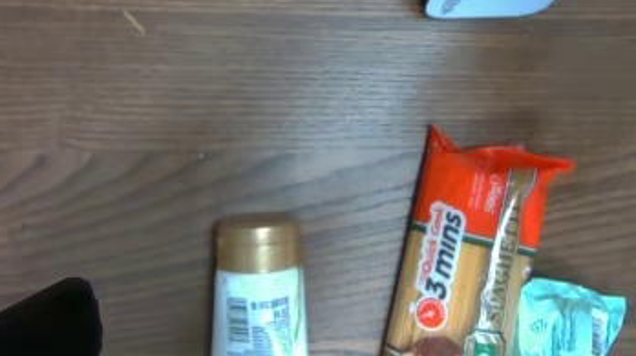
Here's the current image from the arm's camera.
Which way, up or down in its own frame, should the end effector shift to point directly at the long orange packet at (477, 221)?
Down.
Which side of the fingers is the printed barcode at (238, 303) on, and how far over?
Left 0.092 m.
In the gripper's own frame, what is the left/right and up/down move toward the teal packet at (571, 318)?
Right 0.106 m; down 0.215 m.
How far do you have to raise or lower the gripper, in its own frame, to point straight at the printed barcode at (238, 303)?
Down 0.172 m.
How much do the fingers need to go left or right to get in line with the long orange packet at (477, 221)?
Right 0.045 m.
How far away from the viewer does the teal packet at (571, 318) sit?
0.376 m.
